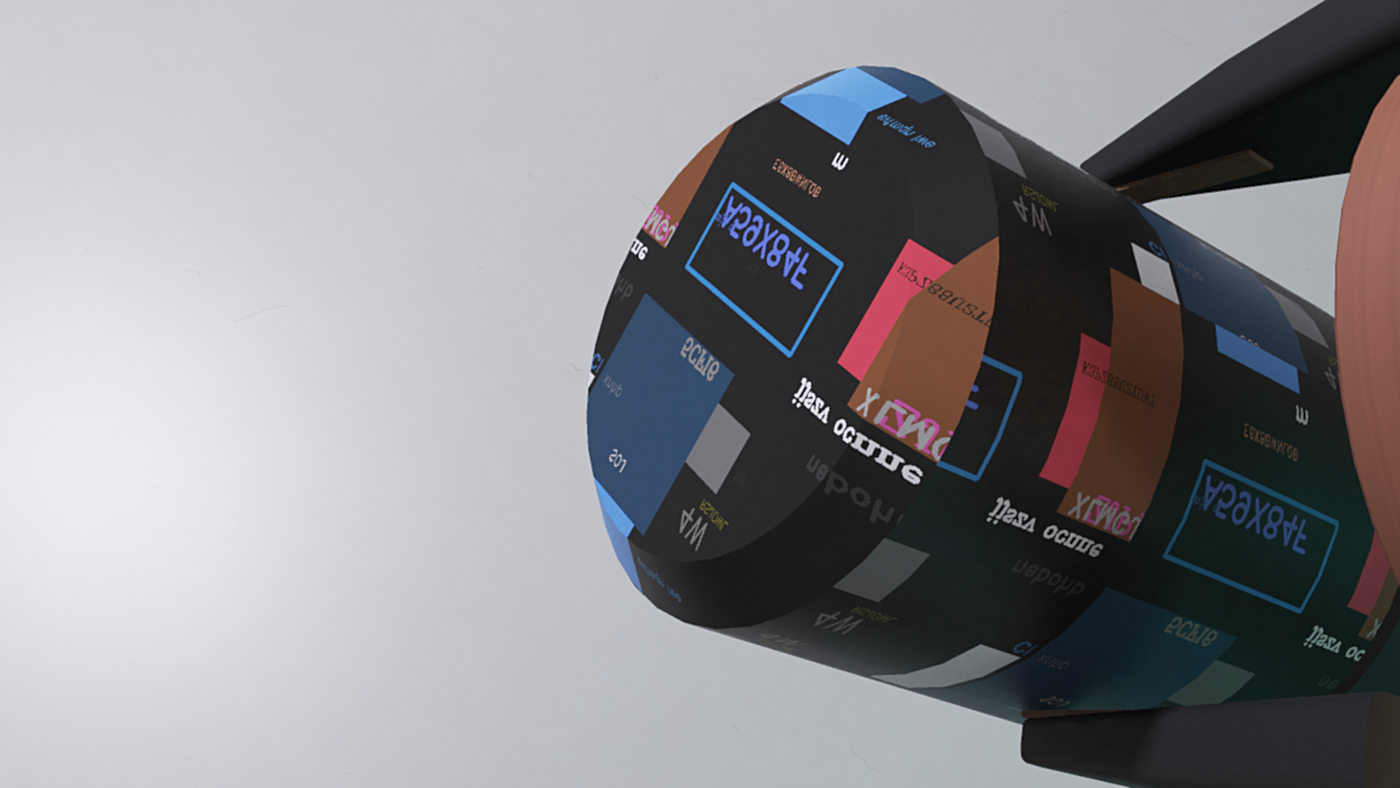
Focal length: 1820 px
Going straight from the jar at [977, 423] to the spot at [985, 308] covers 1.1 cm.
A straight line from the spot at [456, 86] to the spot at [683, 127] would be 14.6 cm long.
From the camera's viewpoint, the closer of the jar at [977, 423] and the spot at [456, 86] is the jar at [977, 423].
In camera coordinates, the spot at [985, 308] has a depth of 18.1 cm.
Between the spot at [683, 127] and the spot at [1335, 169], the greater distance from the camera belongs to the spot at [683, 127].
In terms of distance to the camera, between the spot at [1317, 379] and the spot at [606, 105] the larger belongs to the spot at [606, 105].
